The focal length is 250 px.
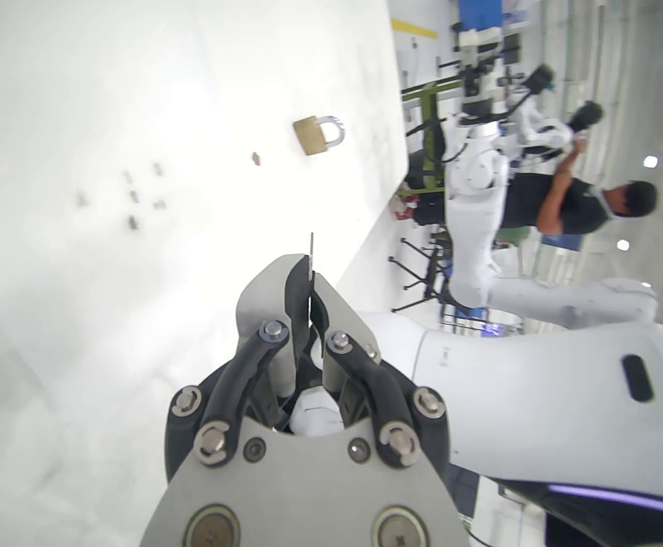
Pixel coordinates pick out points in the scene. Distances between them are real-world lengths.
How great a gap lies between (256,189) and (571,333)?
1.621ft

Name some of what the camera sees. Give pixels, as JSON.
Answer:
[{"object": "key", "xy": [312, 245]}]

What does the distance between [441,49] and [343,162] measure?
15.050 ft

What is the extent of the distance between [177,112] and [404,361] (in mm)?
431

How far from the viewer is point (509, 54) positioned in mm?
3332

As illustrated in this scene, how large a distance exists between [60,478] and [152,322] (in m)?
0.12

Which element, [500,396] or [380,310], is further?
[380,310]

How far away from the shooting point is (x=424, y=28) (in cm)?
275.5

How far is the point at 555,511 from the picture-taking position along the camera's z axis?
26.7 centimetres

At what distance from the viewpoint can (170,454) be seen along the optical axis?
6.1 centimetres

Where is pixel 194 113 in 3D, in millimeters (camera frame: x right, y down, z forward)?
(-101, -137, 204)

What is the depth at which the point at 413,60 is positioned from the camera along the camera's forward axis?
2544 mm

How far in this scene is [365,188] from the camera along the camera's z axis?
0.50 metres

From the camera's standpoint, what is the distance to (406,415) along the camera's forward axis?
0.06 meters

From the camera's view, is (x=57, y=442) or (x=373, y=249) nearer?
(x=57, y=442)

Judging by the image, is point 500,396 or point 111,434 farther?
point 500,396

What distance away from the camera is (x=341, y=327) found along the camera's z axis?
95 millimetres

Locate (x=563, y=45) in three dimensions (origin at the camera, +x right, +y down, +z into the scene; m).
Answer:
(3.796, -3.506, 3.203)
